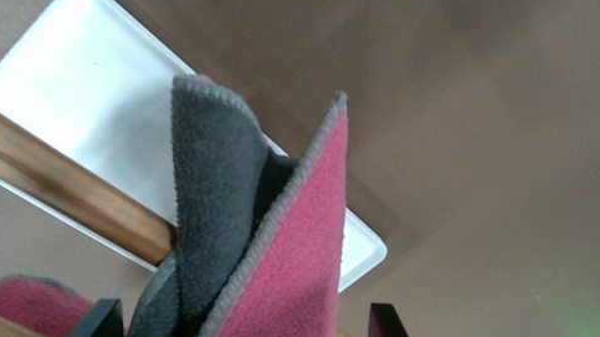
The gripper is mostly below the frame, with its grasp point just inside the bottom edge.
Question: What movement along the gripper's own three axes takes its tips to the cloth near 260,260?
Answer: Approximately 0.2 inches right, 1.3 inches up and 0.8 inches back.

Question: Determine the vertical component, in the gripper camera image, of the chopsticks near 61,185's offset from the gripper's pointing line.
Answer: Roughly 2.2 inches up.

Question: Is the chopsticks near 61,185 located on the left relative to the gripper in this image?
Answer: yes

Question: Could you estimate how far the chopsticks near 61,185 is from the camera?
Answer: About 5.2 inches from the camera.

